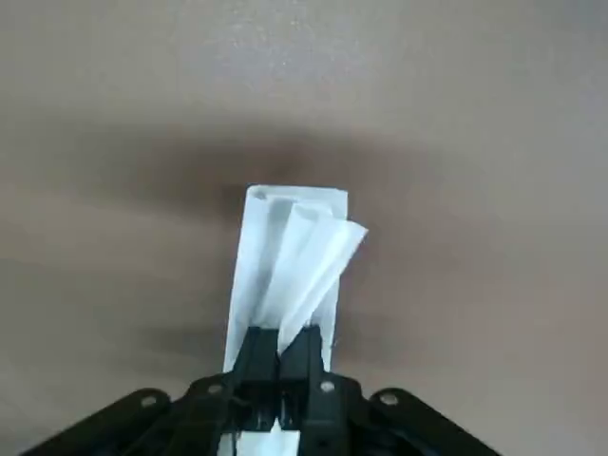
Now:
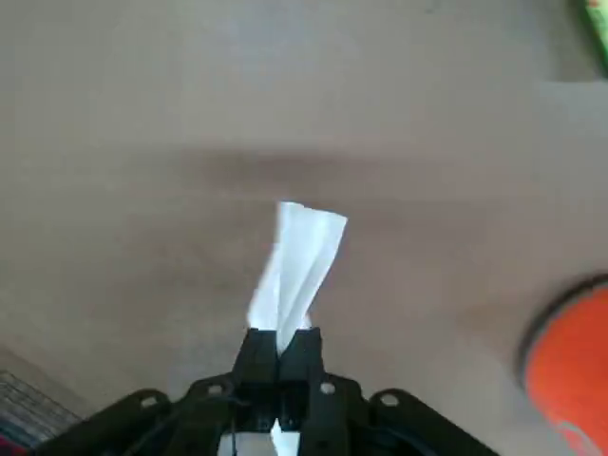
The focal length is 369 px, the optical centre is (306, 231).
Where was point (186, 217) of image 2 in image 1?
[347, 290]
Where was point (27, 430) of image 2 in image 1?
out of view
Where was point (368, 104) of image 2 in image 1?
out of view
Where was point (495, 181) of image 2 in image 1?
out of view
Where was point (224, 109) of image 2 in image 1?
[478, 118]
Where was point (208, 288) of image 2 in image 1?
hidden
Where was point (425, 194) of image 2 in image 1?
out of view
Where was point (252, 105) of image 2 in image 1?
[527, 120]
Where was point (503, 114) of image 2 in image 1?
out of view
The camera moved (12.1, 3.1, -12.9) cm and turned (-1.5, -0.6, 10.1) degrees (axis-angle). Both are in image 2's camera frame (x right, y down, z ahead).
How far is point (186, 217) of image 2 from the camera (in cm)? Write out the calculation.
Same point in image 1: (347, 290)
Lens distortion: small
With the camera's turn undone = (347, 290) rotated by (1.5, 0.6, -10.1) degrees = (360, 272)
Shift in x = 360 - 186 = 174 px
Pixels from centre = 360 - 306 = 54 px
Depth = (focal length × move right - pixels from centre × move ahead) / shift = (369 × 12.1 - 54 × (-12.9)) / 174 = (4464.9 - (-696.6)) / 174 = 5161.5 / 174 = 29.7 cm
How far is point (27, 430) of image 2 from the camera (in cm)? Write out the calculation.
Same point in image 1: out of view, so can't triangulate
Depth by eye ≈ 33.5 cm
